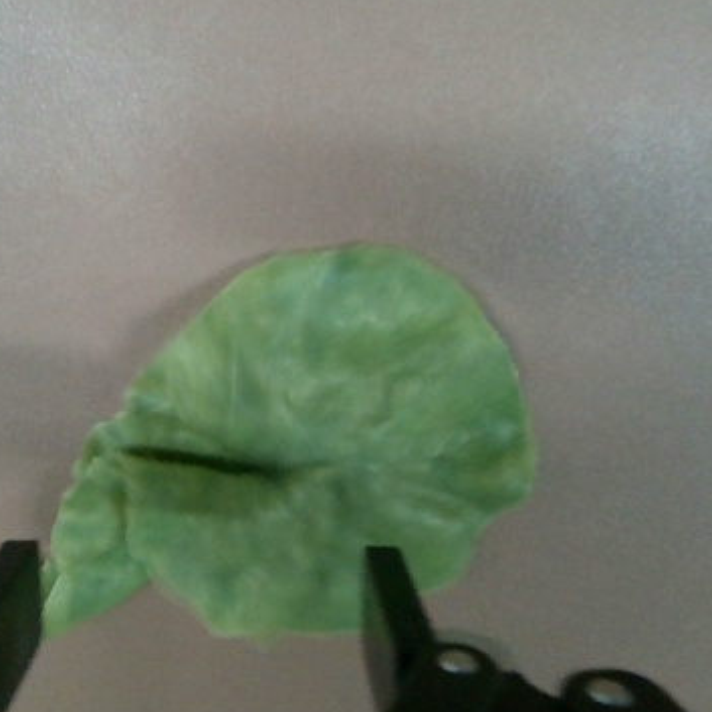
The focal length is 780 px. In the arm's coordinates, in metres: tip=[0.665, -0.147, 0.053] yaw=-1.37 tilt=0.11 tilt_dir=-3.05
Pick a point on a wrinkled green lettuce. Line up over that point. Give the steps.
Wrinkled green lettuce: at (305, 462)
Spot straight below the gripper: (213, 509)
Error right in the picture ≈ 0.026 m
Error up in the picture ≈ 0.010 m
Picture right, in the arm's axes = (cos(yaw), sin(yaw)) = (cos(-1.37), sin(-1.37)) = (0.199, -0.980)
Picture up, in the arm's axes = (-sin(yaw), cos(yaw)) = (0.980, 0.199)
Move = error right × picture right + error up × picture up = 0.026 × (0.199, -0.980) + 0.010 × (0.980, 0.199) = (0.015, -0.023) m
New position = tip + move = (0.665, -0.147) + (0.015, -0.023) = (0.680, -0.170) m
Distance to move = √(0.015² + (-0.023)²) = 0.027 m
Lined up to begin with (within 0.02 m)? 0.027 ≥ 0.02, so no
